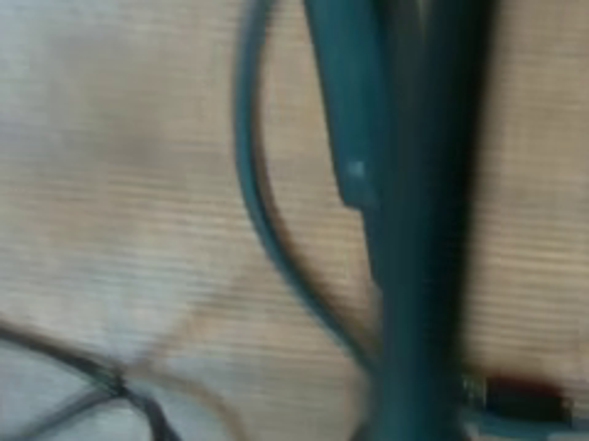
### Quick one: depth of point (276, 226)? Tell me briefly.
About 0.189 meters.

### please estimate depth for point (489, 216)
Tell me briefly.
0.176 meters, roughly.

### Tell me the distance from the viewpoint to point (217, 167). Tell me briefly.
I'd estimate 0.186 meters.

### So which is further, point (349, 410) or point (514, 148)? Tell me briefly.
It would be point (349, 410).

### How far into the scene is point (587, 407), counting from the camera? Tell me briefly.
0.192 meters, roughly.

